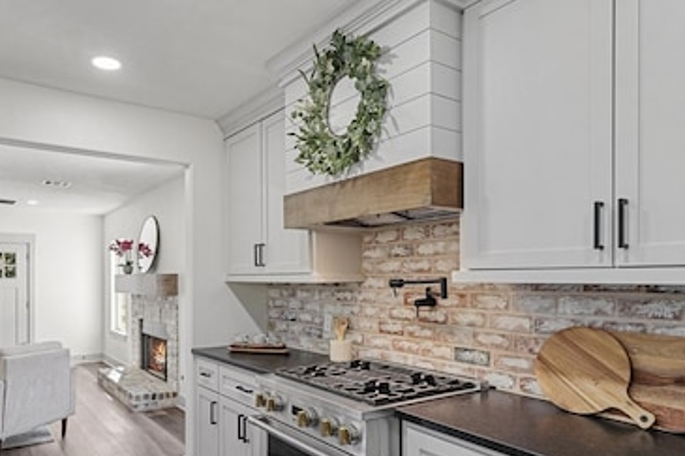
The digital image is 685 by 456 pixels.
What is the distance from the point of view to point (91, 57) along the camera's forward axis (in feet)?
8.66

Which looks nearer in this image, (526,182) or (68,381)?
(526,182)

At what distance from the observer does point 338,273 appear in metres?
2.88

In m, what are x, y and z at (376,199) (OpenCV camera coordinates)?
(0.12, -0.10, 2.19)

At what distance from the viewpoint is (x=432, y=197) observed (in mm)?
1976

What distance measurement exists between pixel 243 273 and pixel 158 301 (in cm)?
308

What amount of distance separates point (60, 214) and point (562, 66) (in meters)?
7.98

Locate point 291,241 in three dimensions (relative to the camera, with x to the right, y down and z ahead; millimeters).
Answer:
(-304, 85, 2975)

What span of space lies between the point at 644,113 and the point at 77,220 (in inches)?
326

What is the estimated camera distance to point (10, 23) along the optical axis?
7.41 ft

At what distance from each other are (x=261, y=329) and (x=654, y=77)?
2.80 meters

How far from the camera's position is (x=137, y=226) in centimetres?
661

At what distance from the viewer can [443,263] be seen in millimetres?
2509

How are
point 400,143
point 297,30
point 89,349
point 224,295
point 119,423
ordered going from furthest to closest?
point 89,349 → point 119,423 → point 224,295 → point 297,30 → point 400,143

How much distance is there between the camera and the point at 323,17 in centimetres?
242

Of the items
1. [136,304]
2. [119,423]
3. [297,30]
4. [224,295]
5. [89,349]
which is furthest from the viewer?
[89,349]

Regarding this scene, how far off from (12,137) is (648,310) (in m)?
3.12

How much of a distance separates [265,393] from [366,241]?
1.01m

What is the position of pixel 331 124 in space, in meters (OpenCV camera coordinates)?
(-0.07, -0.45, 2.42)

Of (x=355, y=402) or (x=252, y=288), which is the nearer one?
(x=355, y=402)

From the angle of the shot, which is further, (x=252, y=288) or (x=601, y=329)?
(x=252, y=288)

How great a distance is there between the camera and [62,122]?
9.84ft

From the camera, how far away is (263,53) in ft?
9.00
